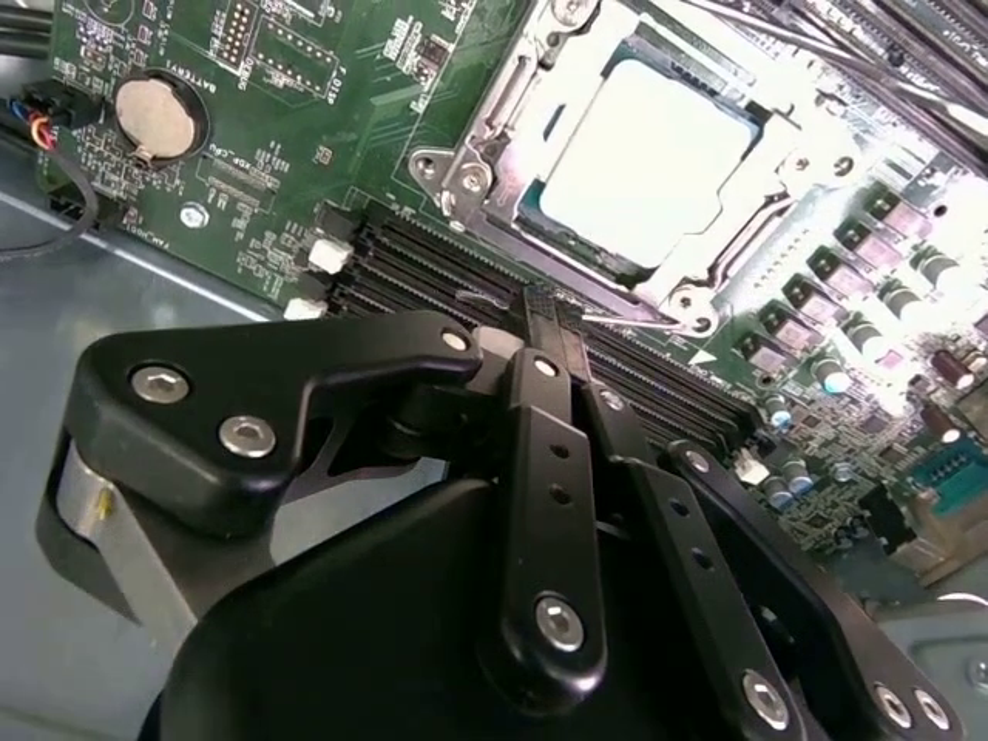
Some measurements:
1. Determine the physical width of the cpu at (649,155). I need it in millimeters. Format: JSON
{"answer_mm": 43}
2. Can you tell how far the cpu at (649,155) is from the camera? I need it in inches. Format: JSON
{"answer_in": 6.0}
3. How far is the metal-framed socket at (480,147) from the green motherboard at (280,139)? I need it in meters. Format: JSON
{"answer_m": 0.054}
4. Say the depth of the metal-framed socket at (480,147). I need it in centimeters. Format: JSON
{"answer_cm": 15.6}
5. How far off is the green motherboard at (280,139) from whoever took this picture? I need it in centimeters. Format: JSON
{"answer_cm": 16.3}
